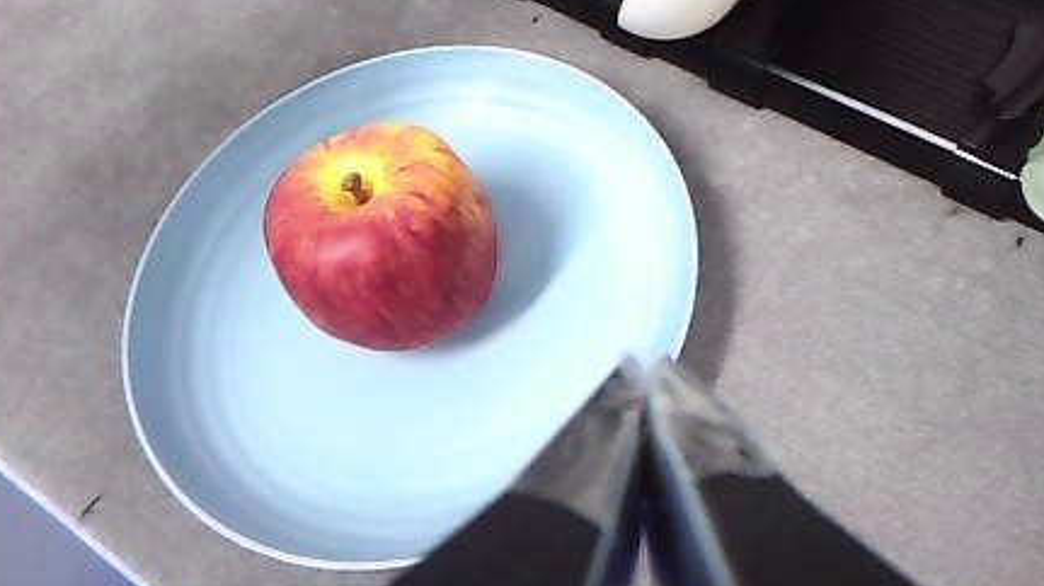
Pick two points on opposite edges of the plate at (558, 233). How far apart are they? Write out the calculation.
Actual size: about 20.1 cm
Edge pixels: (159, 475), (630, 106)
Size in pixels = sqrt((630 - 159)^2 + (475 - 106)^2) = 598 px
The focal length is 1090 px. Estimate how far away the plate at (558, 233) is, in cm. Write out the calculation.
Distance = focal length * actual size / size in pixels = 1090 * 20.1 / 598 = 36.6 cm
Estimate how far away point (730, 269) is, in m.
0.391
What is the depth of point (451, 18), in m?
0.471
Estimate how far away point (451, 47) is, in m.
0.433
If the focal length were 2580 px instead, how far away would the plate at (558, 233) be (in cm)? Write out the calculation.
Distance = focal length * actual size / size in pixels = 2580 * 20.1 / 598 = 86.7 cm
